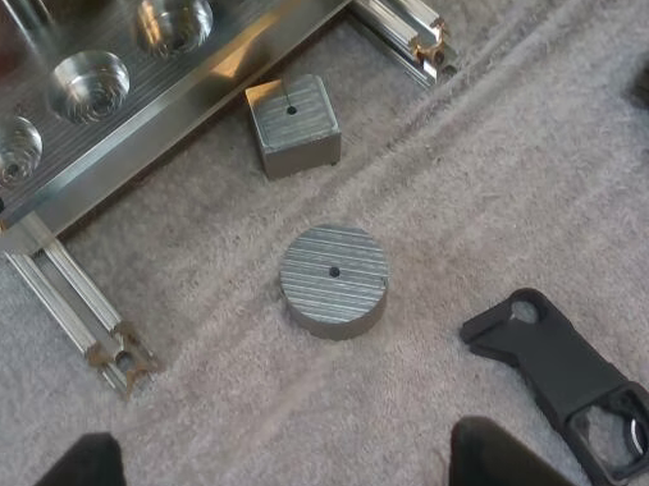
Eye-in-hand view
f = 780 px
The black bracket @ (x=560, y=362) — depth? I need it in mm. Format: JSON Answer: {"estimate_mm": 343}
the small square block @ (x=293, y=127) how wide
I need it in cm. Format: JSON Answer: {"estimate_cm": 4}
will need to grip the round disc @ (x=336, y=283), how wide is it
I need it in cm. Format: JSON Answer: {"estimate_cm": 5}
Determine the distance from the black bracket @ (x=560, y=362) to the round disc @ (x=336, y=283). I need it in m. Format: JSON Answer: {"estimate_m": 0.10}
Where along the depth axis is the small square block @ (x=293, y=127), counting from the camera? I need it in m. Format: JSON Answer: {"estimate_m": 0.39}
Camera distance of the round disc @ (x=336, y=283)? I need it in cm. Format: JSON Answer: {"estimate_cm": 35}
